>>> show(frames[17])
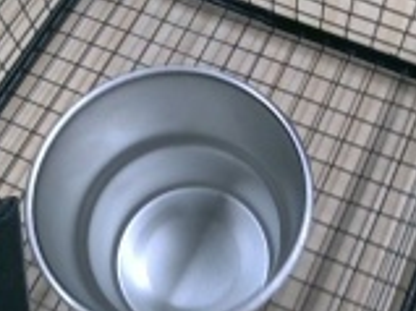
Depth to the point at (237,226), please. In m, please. 0.243 meters
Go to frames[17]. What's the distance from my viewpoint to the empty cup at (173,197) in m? 0.248 meters
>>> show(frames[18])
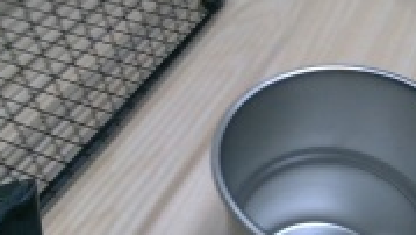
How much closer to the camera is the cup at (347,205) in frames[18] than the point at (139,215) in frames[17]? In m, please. 0.033 meters
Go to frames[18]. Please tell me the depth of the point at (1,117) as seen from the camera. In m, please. 0.291 meters
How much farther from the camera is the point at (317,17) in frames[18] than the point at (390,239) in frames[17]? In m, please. 0.105 meters
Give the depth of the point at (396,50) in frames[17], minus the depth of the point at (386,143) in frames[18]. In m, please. 0.097 meters
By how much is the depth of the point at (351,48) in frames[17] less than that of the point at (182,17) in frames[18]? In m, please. 0.079 meters
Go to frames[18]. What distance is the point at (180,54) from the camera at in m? 0.318 meters
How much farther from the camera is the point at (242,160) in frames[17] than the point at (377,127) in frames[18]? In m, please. 0.030 meters
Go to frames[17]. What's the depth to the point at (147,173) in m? 0.223 meters
